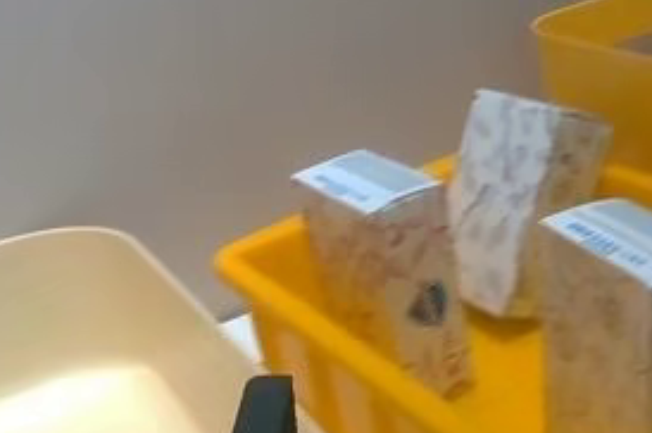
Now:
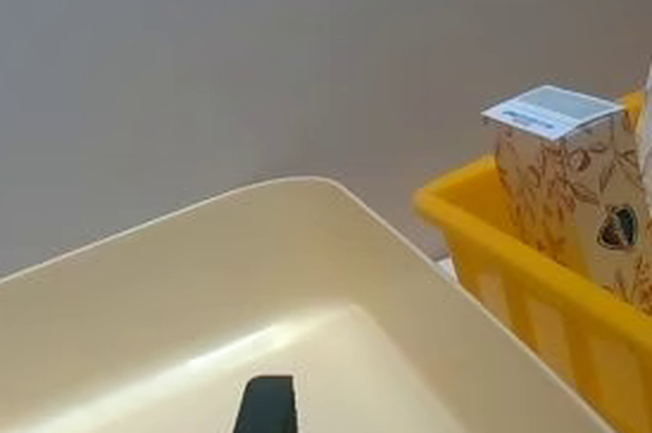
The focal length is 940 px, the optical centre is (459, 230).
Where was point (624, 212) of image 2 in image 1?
[435, 288]
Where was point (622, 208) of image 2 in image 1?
[433, 283]
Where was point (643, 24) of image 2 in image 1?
[458, 86]
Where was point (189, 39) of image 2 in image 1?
out of view
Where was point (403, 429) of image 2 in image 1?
out of view
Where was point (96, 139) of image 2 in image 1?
out of view
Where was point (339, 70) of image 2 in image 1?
[138, 113]
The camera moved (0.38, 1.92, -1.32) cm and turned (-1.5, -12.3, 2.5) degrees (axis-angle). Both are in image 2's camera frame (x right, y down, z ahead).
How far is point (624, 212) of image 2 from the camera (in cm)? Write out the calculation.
Match in image 1: (435, 288)
Lens distortion: small
Without the rotation = (435, 288) rotated by (1.5, 12.3, -2.5) degrees = (641, 261)
Disparity in y = 261 − 212 = 49 px
Pixels from centre = 261 − 230 = 31 px
Depth = (focal length × move down − pixels from centre × move ahead) / disparity = (940 × 1.92 − 31 × (-1.32)) / 49 = (1804.8 − (-40.92)) / 49 = 1845.72 / 49 = 37.7 cm
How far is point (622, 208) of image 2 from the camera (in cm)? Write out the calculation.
Match in image 1: (433, 283)
Lens distortion: small
Without the rotation = (433, 283) rotated by (1.5, 12.3, -2.5) degrees = (639, 256)
Disparity in y = 256 − 208 = 48 px
Pixels from centre = 256 − 230 = 26 px
Depth = (focal length × move down − pixels from centre × move ahead) / disparity = (940 × 1.92 − 26 × (-1.32)) / 48 = (1804.8 − (-34.32)) / 48 = 1839.12 / 48 = 38.3 cm
